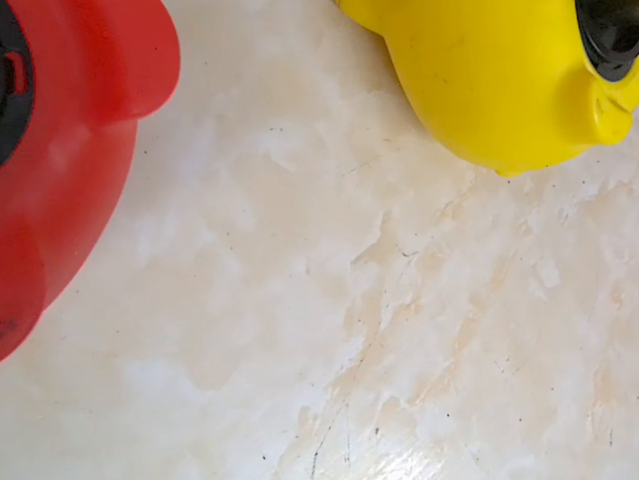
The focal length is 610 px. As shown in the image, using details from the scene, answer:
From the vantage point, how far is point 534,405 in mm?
281

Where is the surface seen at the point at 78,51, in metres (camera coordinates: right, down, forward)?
(-0.042, -0.032, 0.122)

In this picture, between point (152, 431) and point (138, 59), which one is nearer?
point (138, 59)

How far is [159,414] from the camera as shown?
0.689 ft

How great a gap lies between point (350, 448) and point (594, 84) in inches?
6.08

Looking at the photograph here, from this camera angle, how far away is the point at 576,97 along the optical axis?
18.4cm

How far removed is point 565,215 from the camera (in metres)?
0.31

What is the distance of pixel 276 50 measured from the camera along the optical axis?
24.2 centimetres

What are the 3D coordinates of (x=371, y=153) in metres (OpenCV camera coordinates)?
(0.024, -0.034, 0.255)

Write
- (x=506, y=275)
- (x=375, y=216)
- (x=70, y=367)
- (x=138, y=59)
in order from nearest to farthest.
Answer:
(x=138, y=59) < (x=70, y=367) < (x=375, y=216) < (x=506, y=275)

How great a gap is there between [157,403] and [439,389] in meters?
0.11

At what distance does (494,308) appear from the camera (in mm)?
276

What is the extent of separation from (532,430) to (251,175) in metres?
0.17

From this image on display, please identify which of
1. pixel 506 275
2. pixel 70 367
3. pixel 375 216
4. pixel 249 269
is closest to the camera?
pixel 70 367

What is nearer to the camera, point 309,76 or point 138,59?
point 138,59

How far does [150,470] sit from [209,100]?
0.386 ft

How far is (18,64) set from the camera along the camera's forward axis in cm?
11.9

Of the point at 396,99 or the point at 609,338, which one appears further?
the point at 609,338

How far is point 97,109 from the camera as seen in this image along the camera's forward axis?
0.408ft

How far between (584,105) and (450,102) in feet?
0.16

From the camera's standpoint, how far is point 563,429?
28.8 centimetres

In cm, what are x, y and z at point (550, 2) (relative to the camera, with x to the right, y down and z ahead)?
(7.2, -6.9, 17.7)

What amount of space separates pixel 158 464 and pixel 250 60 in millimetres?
135
